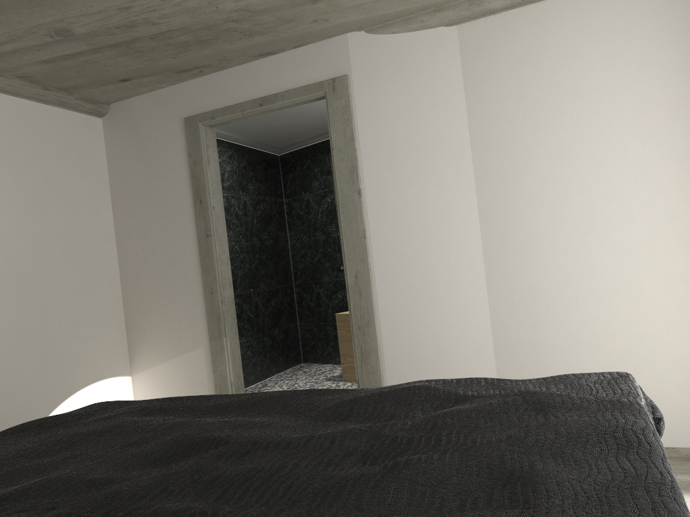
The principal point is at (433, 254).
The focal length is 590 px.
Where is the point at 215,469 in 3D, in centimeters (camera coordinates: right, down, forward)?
(-52, 51, 140)

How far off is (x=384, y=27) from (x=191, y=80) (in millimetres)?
1675

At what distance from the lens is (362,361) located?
13.1 ft

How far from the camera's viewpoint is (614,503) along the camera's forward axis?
1010mm

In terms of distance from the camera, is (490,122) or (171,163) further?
(171,163)

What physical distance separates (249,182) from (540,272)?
459 centimetres

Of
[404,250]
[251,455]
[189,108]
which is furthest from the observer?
[189,108]

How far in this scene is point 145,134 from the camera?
15.5ft

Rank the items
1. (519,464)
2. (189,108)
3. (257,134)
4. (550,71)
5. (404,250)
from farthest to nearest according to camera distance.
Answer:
(257,134)
(189,108)
(404,250)
(550,71)
(519,464)

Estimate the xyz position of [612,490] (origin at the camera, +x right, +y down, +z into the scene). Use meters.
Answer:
(0.32, 0.43, 1.06)

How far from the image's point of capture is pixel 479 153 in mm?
3746

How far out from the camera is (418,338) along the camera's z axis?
3.88 m

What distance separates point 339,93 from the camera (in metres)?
3.98

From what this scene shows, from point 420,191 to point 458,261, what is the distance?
521 millimetres

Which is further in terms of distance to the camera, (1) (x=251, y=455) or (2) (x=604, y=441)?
(1) (x=251, y=455)

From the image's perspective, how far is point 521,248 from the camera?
3.66 metres

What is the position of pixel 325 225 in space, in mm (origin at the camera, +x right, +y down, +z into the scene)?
(-1343, -353, 7354)

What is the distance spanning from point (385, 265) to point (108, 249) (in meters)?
2.53

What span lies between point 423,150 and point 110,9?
6.35 feet

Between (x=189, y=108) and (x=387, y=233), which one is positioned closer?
(x=387, y=233)

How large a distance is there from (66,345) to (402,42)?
3286mm

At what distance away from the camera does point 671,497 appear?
1025 millimetres

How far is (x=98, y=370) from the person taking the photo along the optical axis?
4612 millimetres
